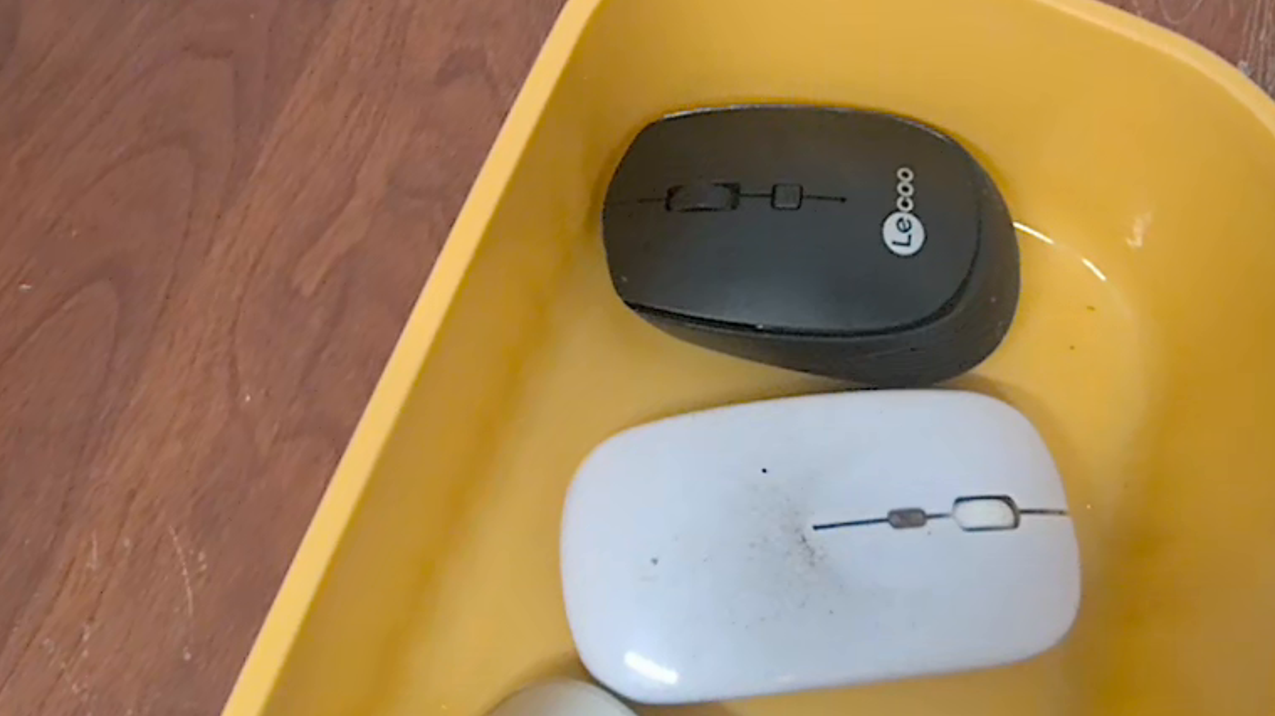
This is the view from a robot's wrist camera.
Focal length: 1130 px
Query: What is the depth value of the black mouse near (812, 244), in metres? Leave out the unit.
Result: 0.250
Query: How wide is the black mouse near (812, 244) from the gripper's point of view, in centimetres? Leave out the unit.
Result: 5.8
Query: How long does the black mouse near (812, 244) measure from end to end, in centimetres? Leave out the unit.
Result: 9.6
